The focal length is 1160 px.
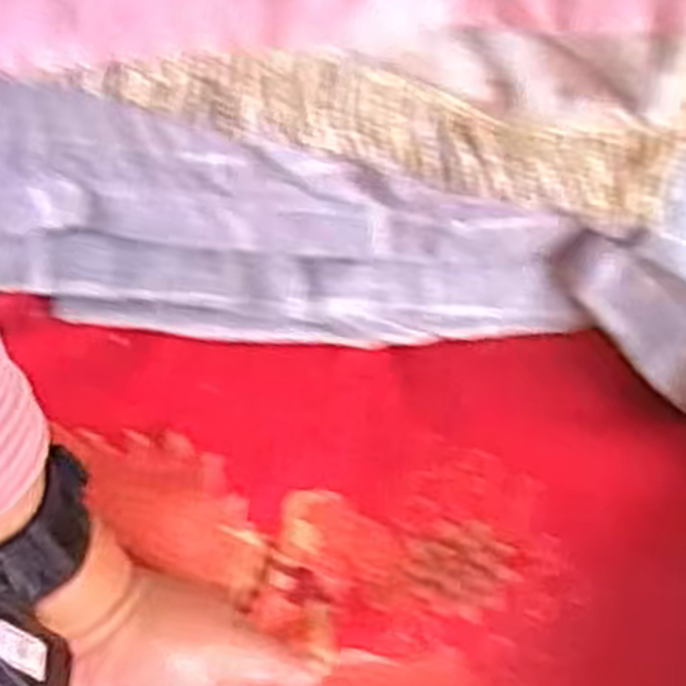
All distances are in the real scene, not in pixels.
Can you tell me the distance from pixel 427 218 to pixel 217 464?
15.3cm

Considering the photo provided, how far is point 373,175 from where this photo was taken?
1.782 ft

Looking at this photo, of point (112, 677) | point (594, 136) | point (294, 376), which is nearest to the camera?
point (112, 677)

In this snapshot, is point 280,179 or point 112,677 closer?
point 112,677

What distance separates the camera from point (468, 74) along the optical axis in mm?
498

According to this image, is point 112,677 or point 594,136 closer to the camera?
point 112,677

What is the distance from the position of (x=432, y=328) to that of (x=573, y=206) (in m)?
0.110

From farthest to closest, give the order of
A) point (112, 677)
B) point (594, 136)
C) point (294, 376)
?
point (294, 376)
point (594, 136)
point (112, 677)

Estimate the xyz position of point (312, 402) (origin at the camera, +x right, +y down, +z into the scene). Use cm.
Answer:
(-1.5, 2.8, 57.3)

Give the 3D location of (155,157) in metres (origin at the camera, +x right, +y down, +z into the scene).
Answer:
(-0.088, -0.087, 0.538)

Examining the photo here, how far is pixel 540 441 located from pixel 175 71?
24.8 centimetres

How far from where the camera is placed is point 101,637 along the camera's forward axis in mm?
452

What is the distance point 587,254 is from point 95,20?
258mm

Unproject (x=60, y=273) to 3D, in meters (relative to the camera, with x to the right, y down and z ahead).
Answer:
(-0.144, -0.036, 0.588)

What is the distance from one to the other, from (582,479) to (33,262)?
0.952 ft

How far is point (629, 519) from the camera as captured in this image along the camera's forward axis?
1.829ft

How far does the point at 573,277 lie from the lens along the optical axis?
0.581 m

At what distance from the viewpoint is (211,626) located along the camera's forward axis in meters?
0.476

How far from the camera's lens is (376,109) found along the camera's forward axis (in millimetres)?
513

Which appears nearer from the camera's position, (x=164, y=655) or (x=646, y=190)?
(x=164, y=655)

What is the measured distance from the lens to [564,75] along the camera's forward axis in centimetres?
48.8

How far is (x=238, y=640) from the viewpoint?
479 mm

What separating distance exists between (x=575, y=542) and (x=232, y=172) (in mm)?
234
